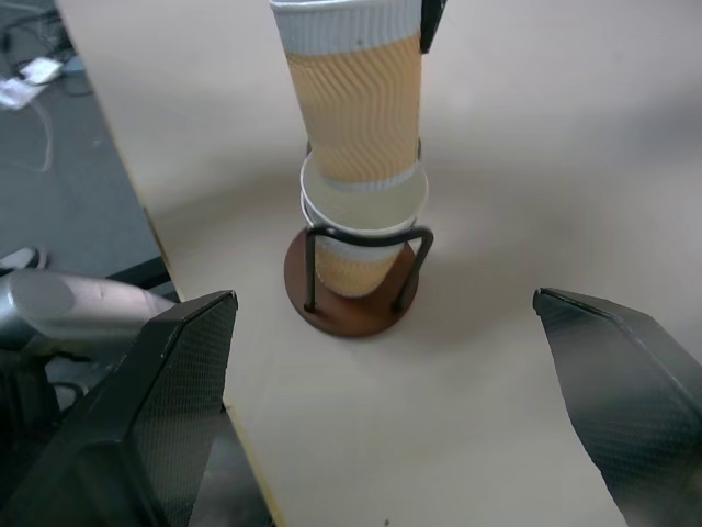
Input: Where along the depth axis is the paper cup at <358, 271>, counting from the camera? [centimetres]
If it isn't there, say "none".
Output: 28 cm
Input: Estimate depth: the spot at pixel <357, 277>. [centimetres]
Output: 29 cm
